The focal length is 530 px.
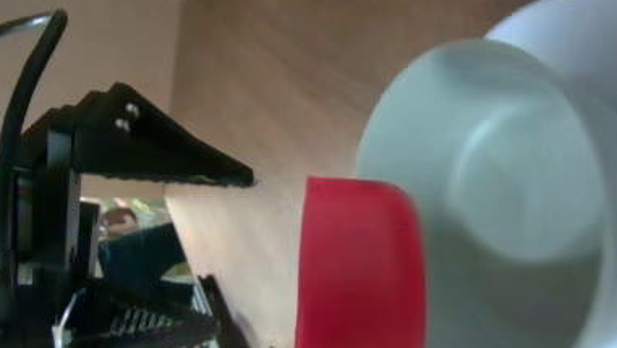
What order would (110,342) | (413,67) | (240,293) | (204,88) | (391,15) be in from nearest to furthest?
(413,67) < (110,342) < (391,15) < (240,293) < (204,88)

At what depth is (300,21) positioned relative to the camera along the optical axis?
482 millimetres

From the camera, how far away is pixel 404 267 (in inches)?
4.51

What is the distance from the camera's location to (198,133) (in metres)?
0.796

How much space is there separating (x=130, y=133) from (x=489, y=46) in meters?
0.153

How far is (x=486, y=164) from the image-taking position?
22.0cm

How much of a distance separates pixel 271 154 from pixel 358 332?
0.436m

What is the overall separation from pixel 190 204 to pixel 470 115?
68.5 cm

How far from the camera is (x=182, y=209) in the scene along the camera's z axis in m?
0.892

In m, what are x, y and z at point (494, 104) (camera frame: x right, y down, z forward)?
(0.073, -0.027, 0.208)

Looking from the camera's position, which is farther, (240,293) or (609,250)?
(240,293)

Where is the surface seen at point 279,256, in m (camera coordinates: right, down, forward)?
(-0.029, 0.082, 0.514)

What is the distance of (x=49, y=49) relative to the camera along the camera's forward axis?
0.620 feet

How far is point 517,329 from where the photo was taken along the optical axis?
0.197m

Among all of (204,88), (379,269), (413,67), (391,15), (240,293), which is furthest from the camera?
(204,88)

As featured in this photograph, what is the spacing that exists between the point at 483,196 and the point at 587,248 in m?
0.049

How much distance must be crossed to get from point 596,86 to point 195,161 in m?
0.163

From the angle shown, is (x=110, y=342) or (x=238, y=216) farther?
(x=238, y=216)

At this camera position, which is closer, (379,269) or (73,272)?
(379,269)

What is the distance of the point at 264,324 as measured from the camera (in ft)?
1.796

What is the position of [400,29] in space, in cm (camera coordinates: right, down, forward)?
(6.0, -9.3, 34.6)

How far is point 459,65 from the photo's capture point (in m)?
0.191

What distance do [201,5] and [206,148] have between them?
1.996 feet
